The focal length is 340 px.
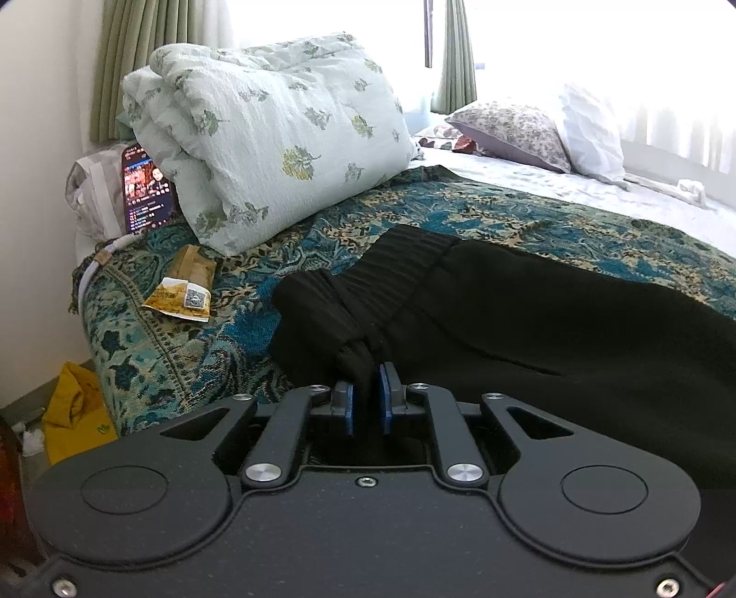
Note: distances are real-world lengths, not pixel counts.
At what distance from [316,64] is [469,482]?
59.2 cm

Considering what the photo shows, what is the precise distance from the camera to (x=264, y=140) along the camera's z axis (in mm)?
322

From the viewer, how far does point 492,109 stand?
0.91 meters

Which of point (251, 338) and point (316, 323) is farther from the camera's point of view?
point (251, 338)

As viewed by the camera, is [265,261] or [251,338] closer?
[251,338]

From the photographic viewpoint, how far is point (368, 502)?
52 millimetres

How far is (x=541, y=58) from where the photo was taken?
118.6 cm

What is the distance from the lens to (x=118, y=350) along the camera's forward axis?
0.619ft

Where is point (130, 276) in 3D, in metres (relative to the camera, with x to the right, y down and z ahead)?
(-0.220, -0.012, 0.267)

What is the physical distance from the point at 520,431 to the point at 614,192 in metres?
0.82

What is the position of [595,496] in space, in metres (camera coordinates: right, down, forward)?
(0.042, 0.038, 0.044)

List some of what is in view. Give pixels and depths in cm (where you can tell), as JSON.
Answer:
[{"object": "yellow packet", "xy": [182, 299], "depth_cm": 21.3}, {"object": "teal patterned bedspread", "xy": [193, 350], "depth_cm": 18.1}, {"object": "yellow cloth", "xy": [74, 423]}, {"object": "folded floral quilt", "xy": [276, 134], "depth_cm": 33.5}, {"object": "ribbed waistband", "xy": [396, 272]}, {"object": "lit phone", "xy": [147, 189], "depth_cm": 39.0}]

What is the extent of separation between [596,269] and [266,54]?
0.59m

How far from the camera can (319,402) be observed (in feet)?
0.33

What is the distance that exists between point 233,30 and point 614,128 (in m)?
1.17

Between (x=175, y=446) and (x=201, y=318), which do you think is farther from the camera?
(x=201, y=318)

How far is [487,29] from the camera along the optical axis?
127.0 centimetres

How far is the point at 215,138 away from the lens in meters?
0.29
